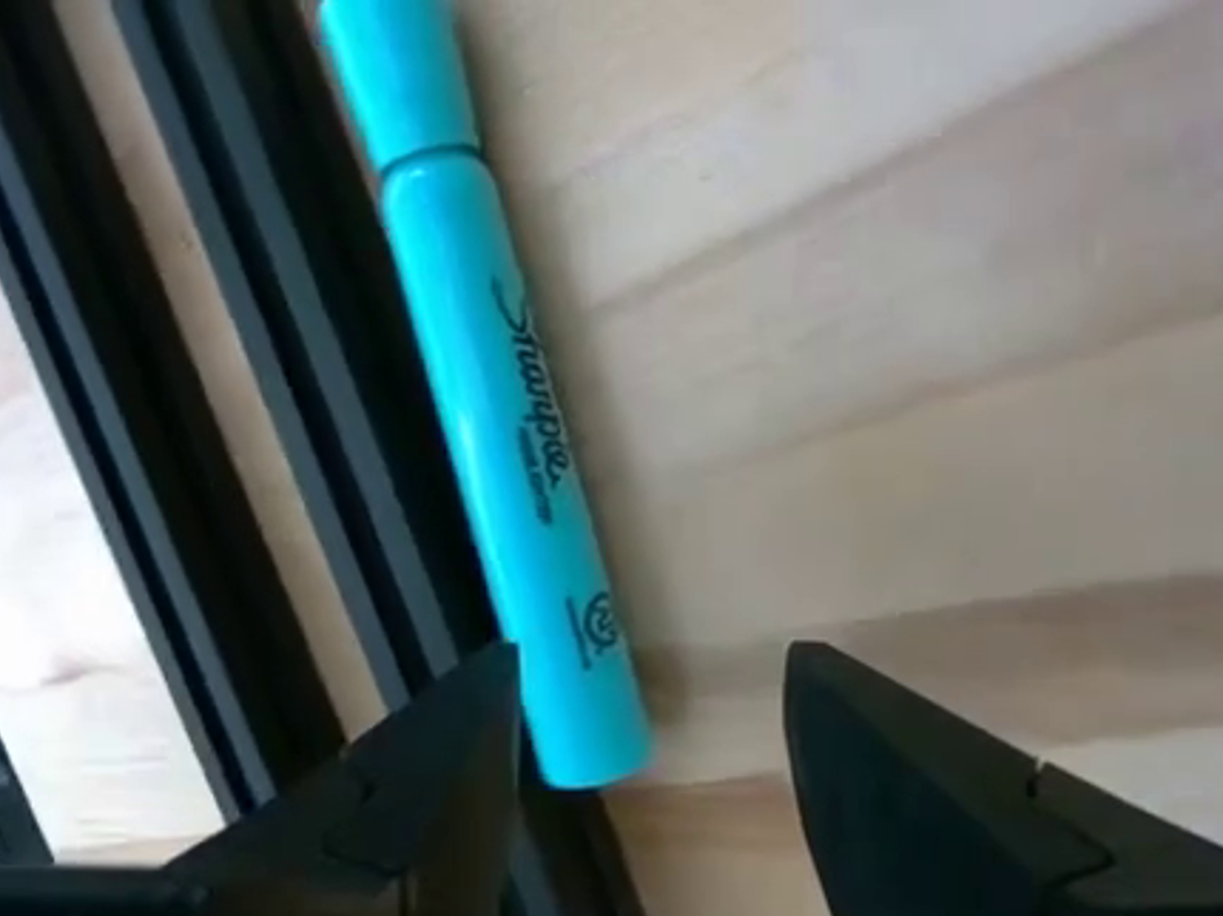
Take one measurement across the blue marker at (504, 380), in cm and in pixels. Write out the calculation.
Physical size ~ 1.6 cm
Endpoints: (435, 402), (544, 369)
Size in pixels = sqrt((544 - 435)**2 + (402 - 369)**2) = 114 px
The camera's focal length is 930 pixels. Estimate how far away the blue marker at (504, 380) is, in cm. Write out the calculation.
Depth = focal length * physical size / size in pixels = 930 * 1.6 / 114 = 13.1 cm
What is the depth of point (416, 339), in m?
0.15
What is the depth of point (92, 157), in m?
0.18
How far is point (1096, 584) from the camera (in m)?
0.11
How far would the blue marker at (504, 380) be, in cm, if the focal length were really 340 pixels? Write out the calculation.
Depth = focal length * physical size / size in pixels = 340 * 1.6 / 114 = 4.8 cm
